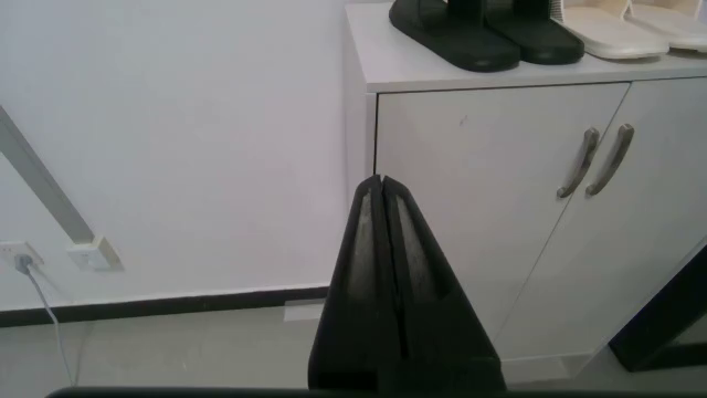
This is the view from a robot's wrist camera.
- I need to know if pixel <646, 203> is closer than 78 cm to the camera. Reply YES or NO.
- YES
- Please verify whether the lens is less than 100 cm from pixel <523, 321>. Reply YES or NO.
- YES
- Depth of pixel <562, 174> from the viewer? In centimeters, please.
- 44.3 cm
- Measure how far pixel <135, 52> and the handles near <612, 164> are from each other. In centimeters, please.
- 70.8 cm
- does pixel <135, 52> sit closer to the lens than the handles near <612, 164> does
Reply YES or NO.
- NO
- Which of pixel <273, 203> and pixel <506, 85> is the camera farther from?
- pixel <273, 203>
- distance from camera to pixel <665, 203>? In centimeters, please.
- 50.8 cm
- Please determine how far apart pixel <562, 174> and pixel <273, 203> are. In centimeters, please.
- 57.1 cm
